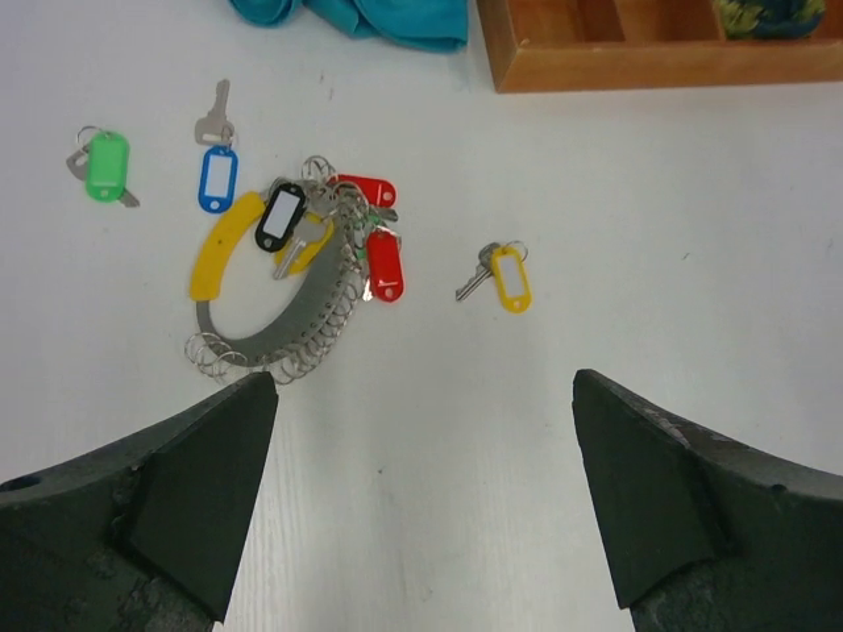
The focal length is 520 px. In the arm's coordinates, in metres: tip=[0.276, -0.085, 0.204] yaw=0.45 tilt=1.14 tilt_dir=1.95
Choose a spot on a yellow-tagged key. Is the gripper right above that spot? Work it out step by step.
Yellow-tagged key: at (507, 262)
Going straight down, the gripper lands at: (375, 420)
Error right in the image ≈ 0.090 m
Error up in the image ≈ 0.110 m
Image right, in the arm's axes = (cos(yaw), sin(yaw)) = (cos(0.45), sin(0.45)) = (0.900, 0.435)
Image up, in the arm's axes = (-sin(yaw), cos(yaw)) = (-0.435, 0.900)
Move = error right · image right + error up · image up = 0.090 · (0.900, 0.435) + 0.110 · (-0.435, 0.900) = (0.033, 0.138) m
Goal = tip + move = (0.276, -0.085) + (0.033, 0.138) = (0.309, 0.053) m
Distance to move = √(0.033² + 0.138²) = 0.142 m
Lined up (within 0.02 m)? 0.142 ≥ 0.02, so no
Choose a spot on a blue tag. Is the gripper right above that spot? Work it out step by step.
Blue tag: at (217, 181)
Going straight down, the gripper lands at: (375, 420)
Error right in the image ≈ -0.110 m
Error up in the image ≈ 0.155 m
Image right, in the arm's axes = (cos(yaw), sin(yaw)) = (cos(0.45), sin(0.45)) = (0.900, 0.435)
Image up, in the arm's axes = (-sin(yaw), cos(yaw)) = (-0.435, 0.900)
Move = error right · image right + error up · image up = -0.110 · (0.900, 0.435) + 0.155 · (-0.435, 0.900) = (-0.166, 0.092) m
Goal = tip + move = (0.276, -0.085) + (-0.166, 0.092) = (0.110, 0.007) m
Distance to move = √((-0.166)² + 0.092²) = 0.190 m
Lined up (within 0.02 m)? 0.190 ≥ 0.02, so no
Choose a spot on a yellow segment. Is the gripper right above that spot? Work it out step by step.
Yellow segment: at (206, 282)
Going straight down, the gripper lands at: (375, 420)
Error right in the image ≈ -0.110 m
Error up in the image ≈ 0.084 m
Image right, in the arm's axes = (cos(yaw), sin(yaw)) = (cos(0.45), sin(0.45)) = (0.900, 0.435)
Image up, in the arm's axes = (-sin(yaw), cos(yaw)) = (-0.435, 0.900)
Move = error right · image right + error up · image up = -0.110 · (0.900, 0.435) + 0.084 · (-0.435, 0.900) = (-0.136, 0.028) m
Goal = tip + move = (0.276, -0.085) + (-0.136, 0.028) = (0.140, -0.057) m
Distance to move = √((-0.136)² + 0.028²) = 0.139 m
Lined up (within 0.02 m)? 0.139 ≥ 0.02, so no
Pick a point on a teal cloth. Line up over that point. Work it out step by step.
Teal cloth: at (428, 25)
Going straight down, the gripper lands at: (375, 420)
Error right in the image ≈ 0.030 m
Error up in the image ≈ 0.285 m
Image right, in the arm's axes = (cos(yaw), sin(yaw)) = (cos(0.45), sin(0.45)) = (0.900, 0.435)
Image up, in the arm's axes = (-sin(yaw), cos(yaw)) = (-0.435, 0.900)
Move = error right · image right + error up · image up = 0.030 · (0.900, 0.435) + 0.285 · (-0.435, 0.900) = (-0.097, 0.270) m
Goal = tip + move = (0.276, -0.085) + (-0.097, 0.270) = (0.179, 0.185) m
Distance to move = √((-0.097)² + 0.270²) = 0.287 m
Already lined up (within 0.02 m)? 0.287 ≥ 0.02, so no
